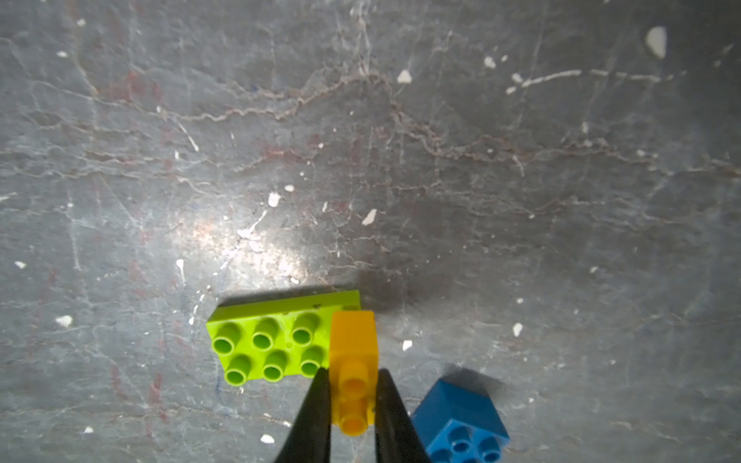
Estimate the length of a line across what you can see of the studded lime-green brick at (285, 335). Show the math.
Physical span ≈ 3.1 cm
Edges: (281, 299), (290, 374)
Apparent span = √((290 - 281)² + (374 - 299)²) = 76 px
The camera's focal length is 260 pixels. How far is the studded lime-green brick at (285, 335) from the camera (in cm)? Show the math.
Distance from the camera = focal length × physical span / apparent span = 260 × 3.1 / 76 = 10.6 cm
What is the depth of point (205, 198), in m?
0.097
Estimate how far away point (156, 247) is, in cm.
10.4
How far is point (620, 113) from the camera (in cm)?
8.7
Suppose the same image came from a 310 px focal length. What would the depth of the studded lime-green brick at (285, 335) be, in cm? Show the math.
Distance from the camera = focal length × physical span / apparent span = 310 × 3.1 / 76 = 12.6 cm
